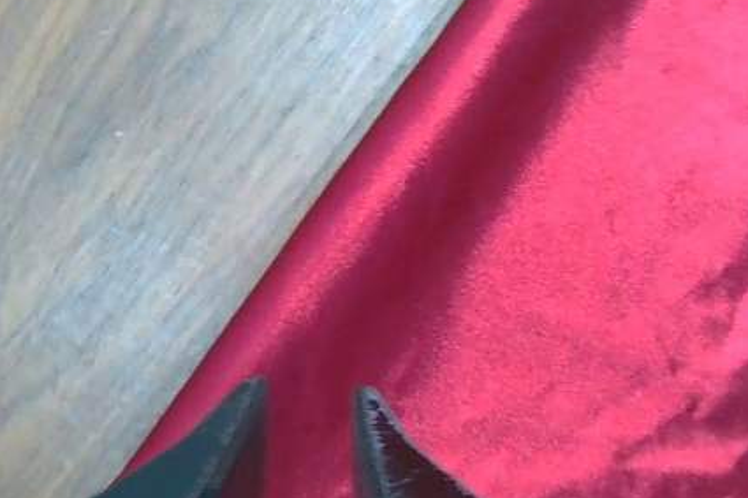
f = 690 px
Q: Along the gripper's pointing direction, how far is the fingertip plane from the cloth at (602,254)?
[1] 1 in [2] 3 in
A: [2] 3 in
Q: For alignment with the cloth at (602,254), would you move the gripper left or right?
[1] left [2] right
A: [2] right
